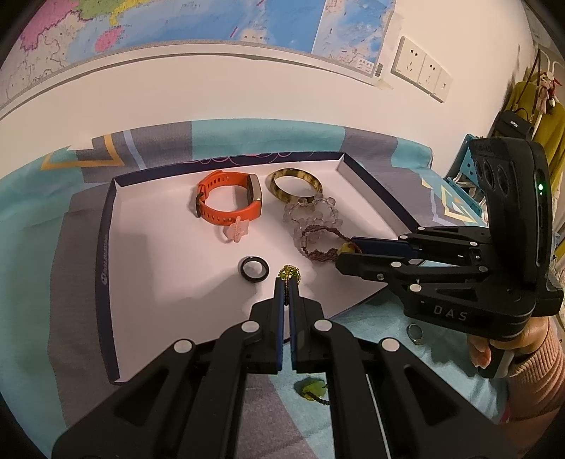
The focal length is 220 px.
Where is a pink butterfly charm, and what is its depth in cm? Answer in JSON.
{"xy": [236, 230], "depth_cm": 18.1}
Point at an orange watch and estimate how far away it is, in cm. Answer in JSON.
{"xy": [216, 179], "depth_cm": 21.5}
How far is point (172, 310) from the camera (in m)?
0.129
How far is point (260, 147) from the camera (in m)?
0.298
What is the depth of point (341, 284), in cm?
17.6
